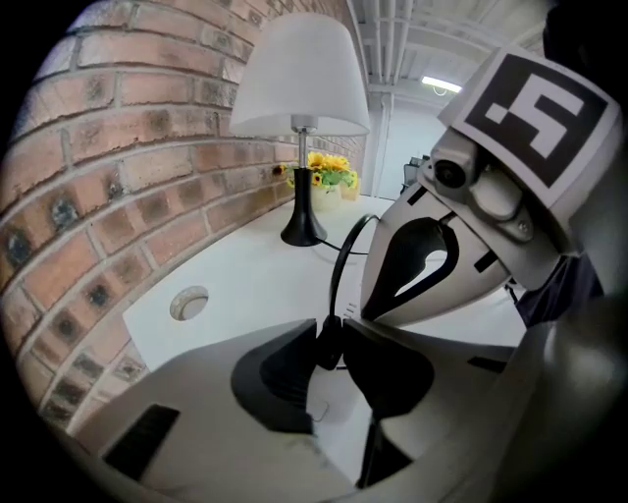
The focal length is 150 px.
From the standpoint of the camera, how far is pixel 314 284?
0.640 ft

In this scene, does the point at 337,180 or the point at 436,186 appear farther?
the point at 337,180

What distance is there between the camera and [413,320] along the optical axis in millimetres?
84

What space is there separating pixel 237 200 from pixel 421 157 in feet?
12.070

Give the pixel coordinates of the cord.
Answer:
[340, 258]

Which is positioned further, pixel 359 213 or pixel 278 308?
pixel 359 213

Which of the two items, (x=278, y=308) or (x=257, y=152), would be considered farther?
(x=257, y=152)

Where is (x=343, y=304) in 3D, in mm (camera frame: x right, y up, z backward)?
(23, -68, -168)

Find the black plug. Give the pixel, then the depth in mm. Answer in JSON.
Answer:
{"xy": [331, 339], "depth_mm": 97}

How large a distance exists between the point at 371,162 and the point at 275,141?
3352mm

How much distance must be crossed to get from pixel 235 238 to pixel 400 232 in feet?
0.986

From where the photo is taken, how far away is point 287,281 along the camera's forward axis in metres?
0.196

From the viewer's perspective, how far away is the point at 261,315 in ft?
0.486

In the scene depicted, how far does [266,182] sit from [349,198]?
1.055 feet

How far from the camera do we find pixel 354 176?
0.457 metres

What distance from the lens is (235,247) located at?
0.837ft

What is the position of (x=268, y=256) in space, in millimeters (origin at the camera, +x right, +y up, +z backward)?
(-94, -17, -239)

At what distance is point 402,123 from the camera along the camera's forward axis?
2359mm

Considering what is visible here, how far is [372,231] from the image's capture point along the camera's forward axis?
0.340m
